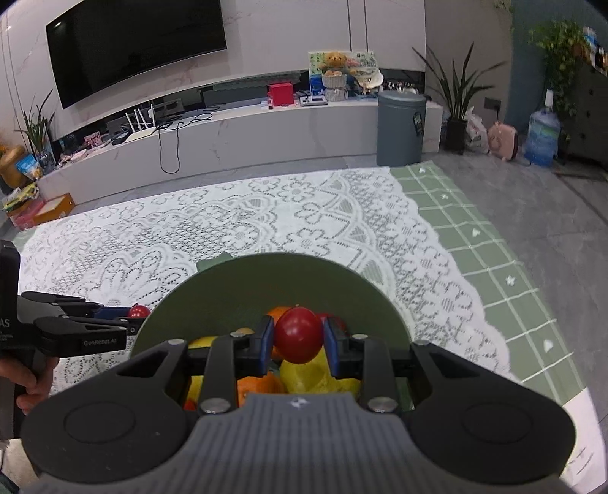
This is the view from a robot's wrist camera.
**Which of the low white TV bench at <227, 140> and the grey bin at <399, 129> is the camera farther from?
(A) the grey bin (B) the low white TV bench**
(B) the low white TV bench

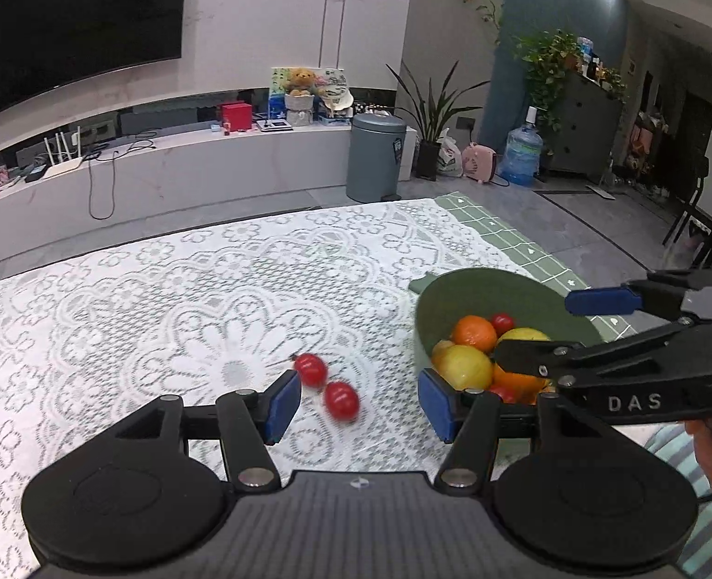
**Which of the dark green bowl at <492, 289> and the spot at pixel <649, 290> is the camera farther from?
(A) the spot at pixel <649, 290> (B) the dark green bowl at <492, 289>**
(B) the dark green bowl at <492, 289>

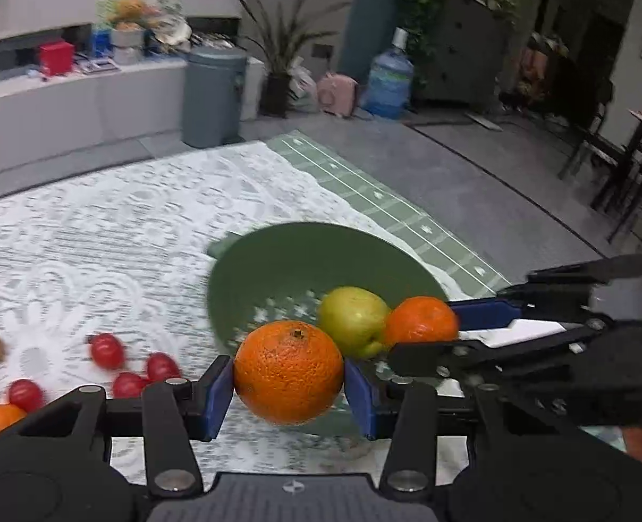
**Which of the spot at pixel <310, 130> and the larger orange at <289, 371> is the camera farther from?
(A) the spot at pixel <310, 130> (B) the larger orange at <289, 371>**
(A) the spot at pixel <310, 130>

